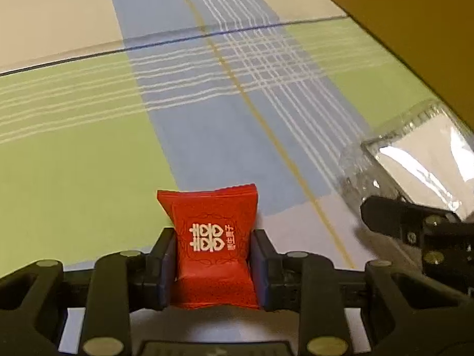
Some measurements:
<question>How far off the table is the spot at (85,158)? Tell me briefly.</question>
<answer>It's 0 cm up.</answer>
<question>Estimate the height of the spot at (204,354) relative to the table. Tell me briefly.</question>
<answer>It's 11 cm up.</answer>
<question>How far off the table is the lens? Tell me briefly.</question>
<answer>The camera is at 18 cm.</answer>
